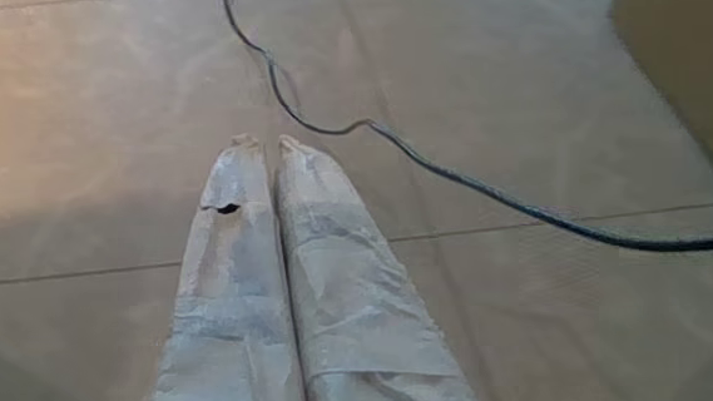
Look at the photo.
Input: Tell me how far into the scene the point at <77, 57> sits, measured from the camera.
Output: 1.24 metres
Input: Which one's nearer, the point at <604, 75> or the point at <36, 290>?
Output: The point at <36, 290>
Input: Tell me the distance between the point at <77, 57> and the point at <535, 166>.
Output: 0.70 metres
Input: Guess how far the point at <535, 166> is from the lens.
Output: 1.15 metres
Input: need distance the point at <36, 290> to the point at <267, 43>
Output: 0.57 metres
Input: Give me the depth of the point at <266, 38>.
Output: 1.31 metres
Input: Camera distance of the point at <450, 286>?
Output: 1.00 metres
